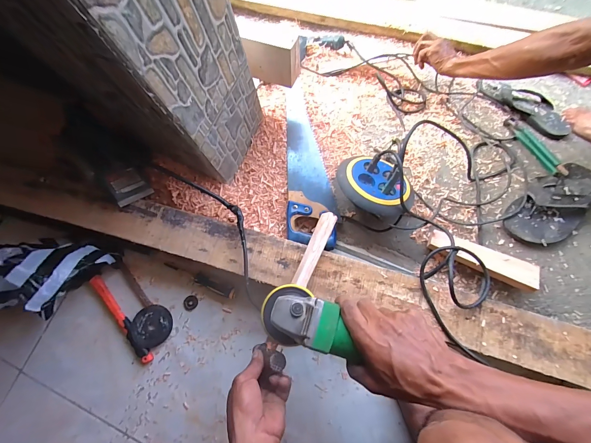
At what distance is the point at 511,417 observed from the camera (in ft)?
0.851

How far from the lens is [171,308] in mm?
591

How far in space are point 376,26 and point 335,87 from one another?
0.413 meters

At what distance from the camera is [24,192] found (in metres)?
0.616

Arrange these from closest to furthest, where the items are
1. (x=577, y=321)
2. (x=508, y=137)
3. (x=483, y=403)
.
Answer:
(x=483, y=403) → (x=577, y=321) → (x=508, y=137)

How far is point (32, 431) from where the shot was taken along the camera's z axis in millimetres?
545

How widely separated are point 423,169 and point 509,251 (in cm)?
24.7

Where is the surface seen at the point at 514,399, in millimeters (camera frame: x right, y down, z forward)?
(212, 172, 266)

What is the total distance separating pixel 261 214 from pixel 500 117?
27.77 inches

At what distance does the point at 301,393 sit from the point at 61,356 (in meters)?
0.511

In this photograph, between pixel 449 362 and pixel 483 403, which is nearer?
pixel 483 403

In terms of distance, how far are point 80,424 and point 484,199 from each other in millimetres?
963

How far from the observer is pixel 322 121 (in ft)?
2.302

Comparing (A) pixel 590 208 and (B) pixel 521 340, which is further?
(A) pixel 590 208

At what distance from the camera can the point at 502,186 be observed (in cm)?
61.8

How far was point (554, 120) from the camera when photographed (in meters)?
0.716

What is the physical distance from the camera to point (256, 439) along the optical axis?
325 millimetres

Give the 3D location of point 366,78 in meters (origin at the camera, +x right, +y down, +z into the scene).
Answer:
(0.212, -0.429, 0.823)

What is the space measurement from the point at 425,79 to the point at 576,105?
0.423 metres

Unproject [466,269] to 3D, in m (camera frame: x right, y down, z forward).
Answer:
(0.356, 0.101, 0.572)

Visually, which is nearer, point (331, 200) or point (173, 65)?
point (173, 65)

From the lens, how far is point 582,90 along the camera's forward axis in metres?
0.876

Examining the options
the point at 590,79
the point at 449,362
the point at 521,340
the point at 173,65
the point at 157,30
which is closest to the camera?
the point at 449,362
